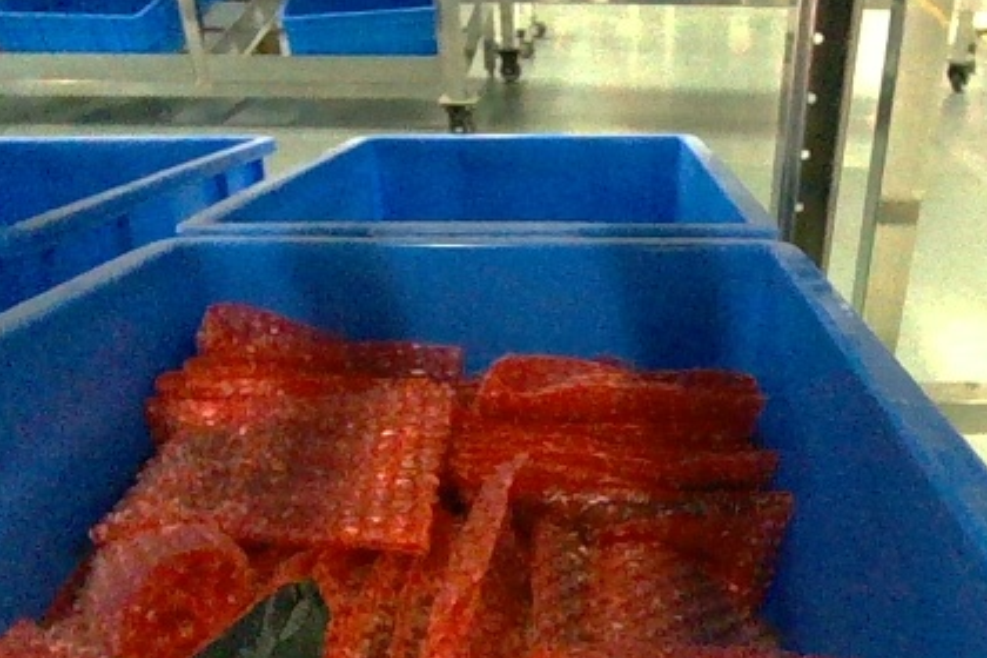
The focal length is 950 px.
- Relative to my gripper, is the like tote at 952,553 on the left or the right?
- right
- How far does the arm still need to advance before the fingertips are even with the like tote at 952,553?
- 0.108 meters
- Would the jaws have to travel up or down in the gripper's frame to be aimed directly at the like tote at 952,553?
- down
